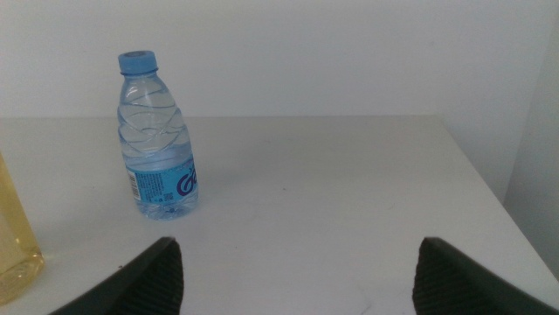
Operator: To widen the gap between the yellow tea bottle seen at (22, 262) and the blue cap seen at (136, 61), which way in the picture should the yellow tea bottle seen at (22, 262) be slid, right or left?
Robot: left
Operator: Which is safer from a crop that removes the top part of the photo, the blue cap seen at (136, 61) or the yellow tea bottle seen at (22, 262)?
Robot: the yellow tea bottle
